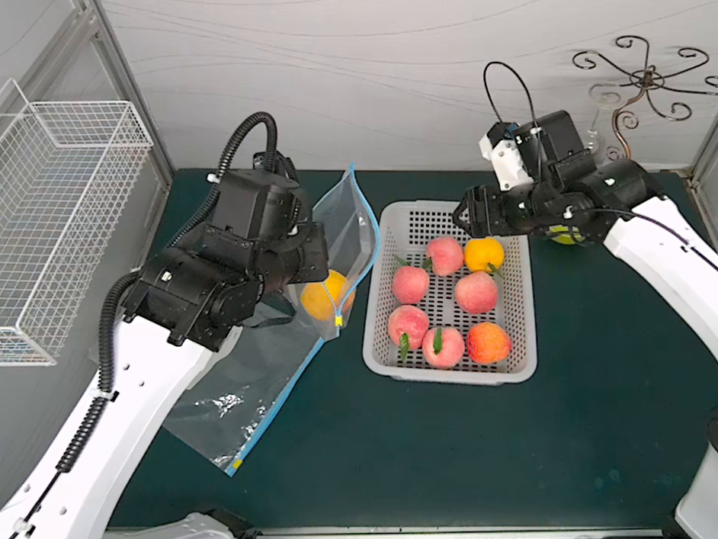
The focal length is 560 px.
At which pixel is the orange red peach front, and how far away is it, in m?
(488, 343), 0.903 m
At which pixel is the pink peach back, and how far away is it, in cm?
(445, 255), 101.6 cm
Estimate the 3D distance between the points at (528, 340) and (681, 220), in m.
0.386
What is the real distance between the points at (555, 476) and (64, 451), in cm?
66.8
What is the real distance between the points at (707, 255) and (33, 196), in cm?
83.6
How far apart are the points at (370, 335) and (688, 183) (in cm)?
82.1
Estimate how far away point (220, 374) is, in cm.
91.9
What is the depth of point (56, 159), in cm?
80.8
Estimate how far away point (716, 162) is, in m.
1.216
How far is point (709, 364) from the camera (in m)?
0.505
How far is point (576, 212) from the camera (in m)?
0.561
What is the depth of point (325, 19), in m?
1.000
